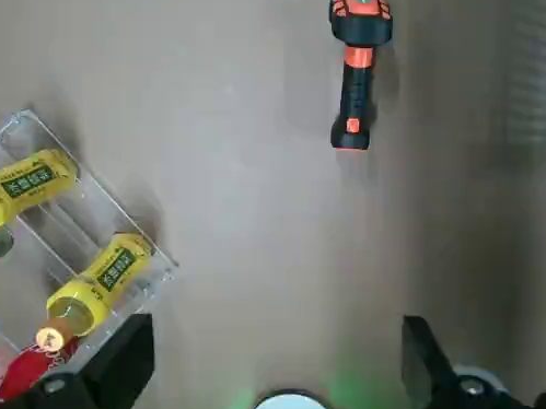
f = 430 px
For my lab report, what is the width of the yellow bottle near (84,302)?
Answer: 57 millimeters.
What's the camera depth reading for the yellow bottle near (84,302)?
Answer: 475 millimeters.
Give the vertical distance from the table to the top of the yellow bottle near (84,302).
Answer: 210 millimeters.
